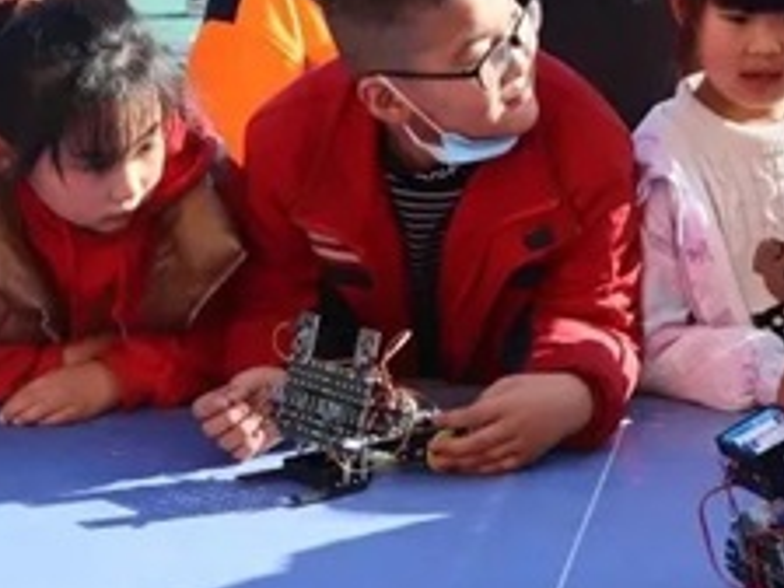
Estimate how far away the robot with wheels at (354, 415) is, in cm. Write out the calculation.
Edges: (322, 316), (323, 493)
Physical size ≈ 20.9 cm
Size in the image = √((323 − 322)² + (493 − 316)²) = 177 px
Focal length ≈ 2200 px
Distance = focal length × physical size ÷ size in the image = 2200 × 20.9 ÷ 177 = 259.8 cm
